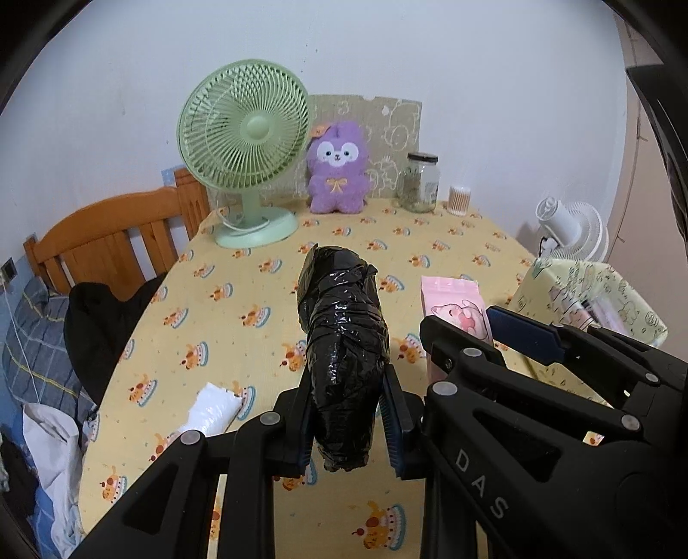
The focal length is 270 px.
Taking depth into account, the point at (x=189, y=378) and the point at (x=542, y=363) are 29.4 cm apart.
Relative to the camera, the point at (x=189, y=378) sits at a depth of 23.2 cm.
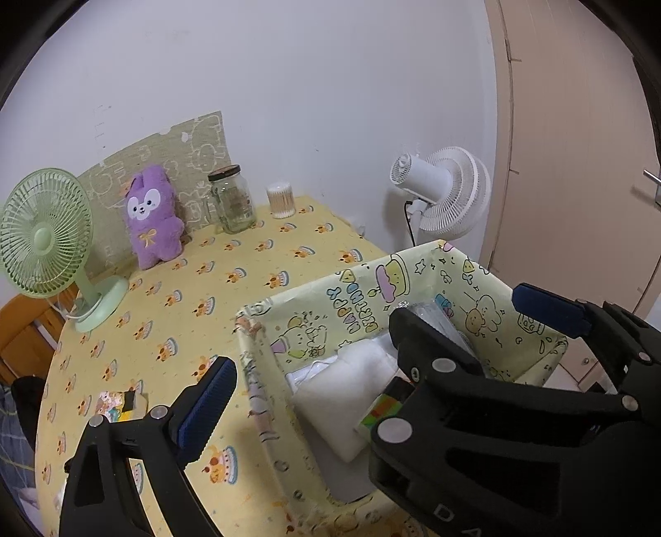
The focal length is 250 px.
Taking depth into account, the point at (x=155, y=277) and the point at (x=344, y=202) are 55.2 cm apart.
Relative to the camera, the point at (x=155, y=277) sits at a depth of 43.0 cm.
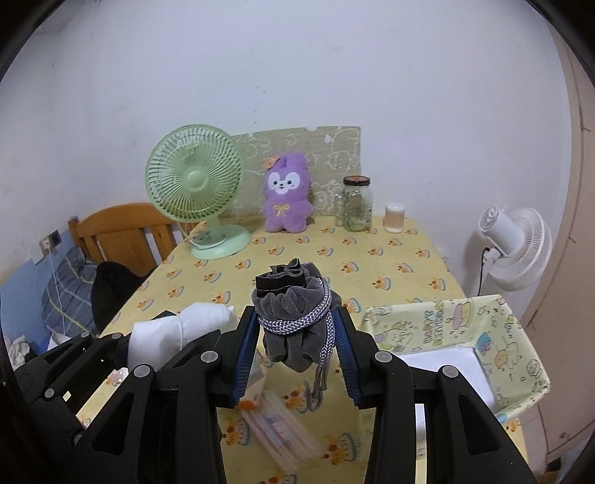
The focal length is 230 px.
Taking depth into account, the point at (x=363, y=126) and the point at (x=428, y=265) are 41.9 cm apart.
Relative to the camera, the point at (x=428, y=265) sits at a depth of 44.3 cm.
